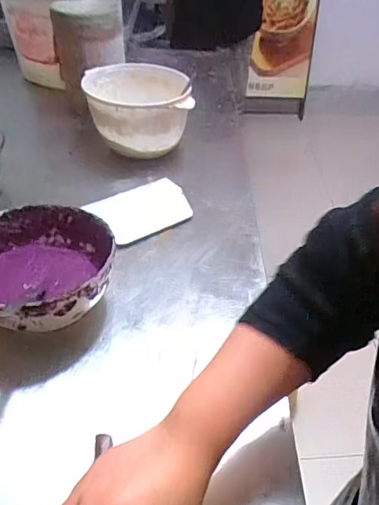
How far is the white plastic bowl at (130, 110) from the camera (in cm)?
84.8
